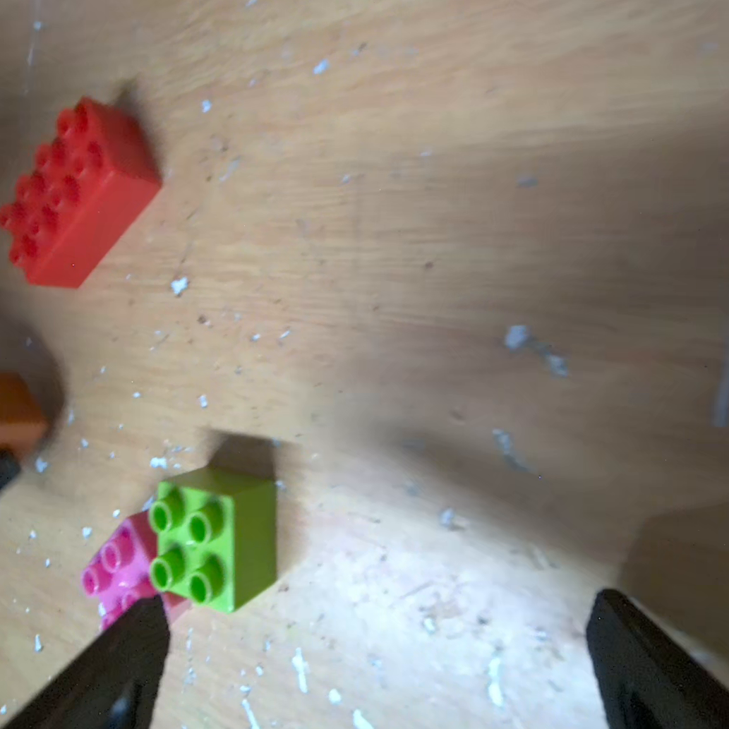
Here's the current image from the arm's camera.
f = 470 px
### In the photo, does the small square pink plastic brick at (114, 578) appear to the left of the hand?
Yes

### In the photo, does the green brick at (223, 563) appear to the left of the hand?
Yes

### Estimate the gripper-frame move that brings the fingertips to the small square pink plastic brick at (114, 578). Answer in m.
Left by 0.084 m, down by 0.047 m, forward by 0.047 m

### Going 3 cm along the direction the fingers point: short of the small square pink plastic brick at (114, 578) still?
Yes

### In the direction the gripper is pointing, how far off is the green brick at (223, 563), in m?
0.032 m

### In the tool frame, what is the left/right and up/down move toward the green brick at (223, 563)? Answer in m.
Left by 0.040 m, down by 0.023 m

